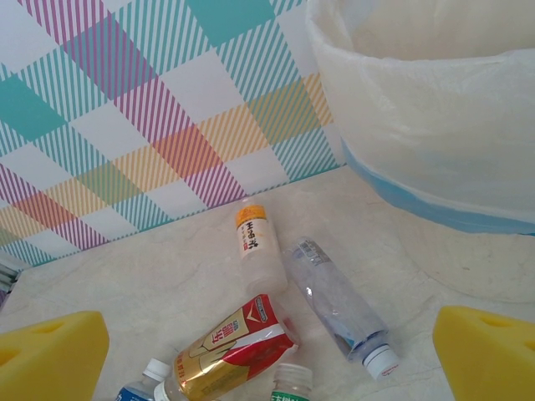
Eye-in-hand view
If the picture were rotated 90 degrees clockwise, would the gold-and-red bottle at [234, 347] appear above or below the white-capped bottle at [334, 301]?
above
If a wiper moved rightward across the whole photo, which would it pass later, the white-capped bottle at [334, 301] or the gold-and-red bottle at [234, 347]?
the white-capped bottle
